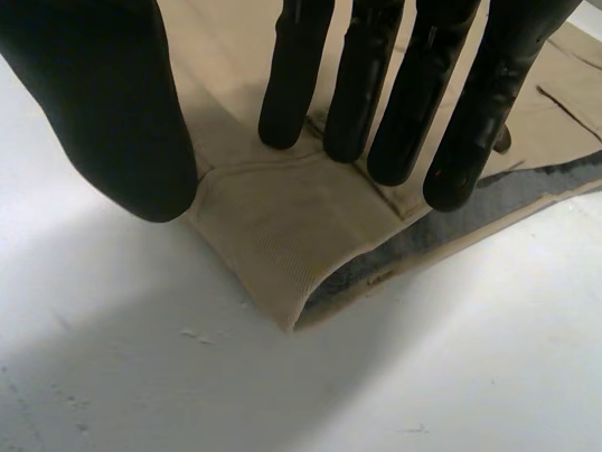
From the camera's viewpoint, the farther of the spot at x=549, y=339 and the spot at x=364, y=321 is the spot at x=549, y=339.
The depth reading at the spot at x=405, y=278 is 148 mm.
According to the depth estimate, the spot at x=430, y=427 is 119 mm from the camera.
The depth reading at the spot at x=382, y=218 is 138 mm.
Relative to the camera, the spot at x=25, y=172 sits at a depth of 124 mm.
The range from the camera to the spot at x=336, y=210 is 131 mm.
